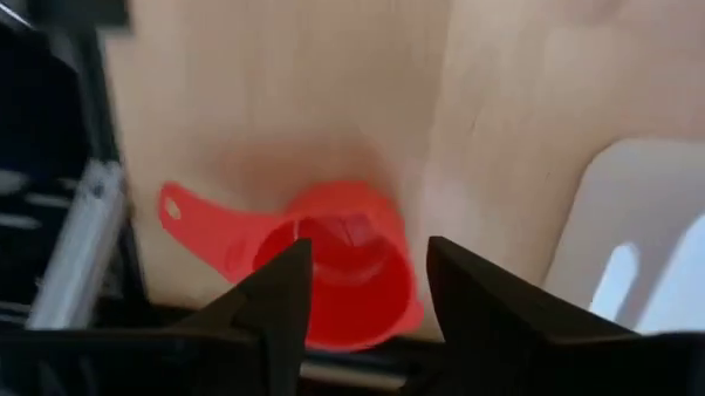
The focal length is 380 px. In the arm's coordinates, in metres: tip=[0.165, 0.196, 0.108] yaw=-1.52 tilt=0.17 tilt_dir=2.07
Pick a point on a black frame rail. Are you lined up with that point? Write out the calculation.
Black frame rail: at (100, 131)
Spot straight below the gripper: (383, 134)
Offset right in the image: about -0.175 m
Offset up in the image: about -0.005 m
Image right, in the arm's axes = (cos(yaw), sin(yaw)) = (cos(-1.52), sin(-1.52)) = (0.051, -0.999)
Image up, in the arm's axes = (-sin(yaw), cos(yaw)) = (0.999, 0.051)
Move = offset right * image right + offset up * image up = -0.175 * (0.051, -0.999) + (-0.005) * (0.999, 0.051) = (-0.014, 0.175) m
New position = tip + move = (0.165, 0.196) + (-0.014, 0.175) = (0.151, 0.371) m
Distance to move = sqrt((-0.014)^2 + 0.175^2) = 0.176 m
Lined up (within 0.02 m)? 0.176 >= 0.02, so no
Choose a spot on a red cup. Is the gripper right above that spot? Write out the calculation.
Red cup: at (336, 266)
Spot straight below the gripper: (383, 134)
Offset right in the image: about -0.023 m
Offset up in the image: about -0.085 m
Image right, in the arm's axes = (cos(yaw), sin(yaw)) = (cos(-1.52), sin(-1.52)) = (0.051, -0.999)
Image up, in the arm's axes = (-sin(yaw), cos(yaw)) = (0.999, 0.051)
Move = offset right * image right + offset up * image up = -0.023 * (0.051, -0.999) + (-0.085) * (0.999, 0.051) = (-0.086, 0.019) m
New position = tip + move = (0.165, 0.196) + (-0.086, 0.019) = (0.079, 0.215) m
Distance to move = sqrt((-0.086)^2 + 0.019^2) = 0.088 m
Lined up (within 0.02 m)? 0.088 >= 0.02, so no
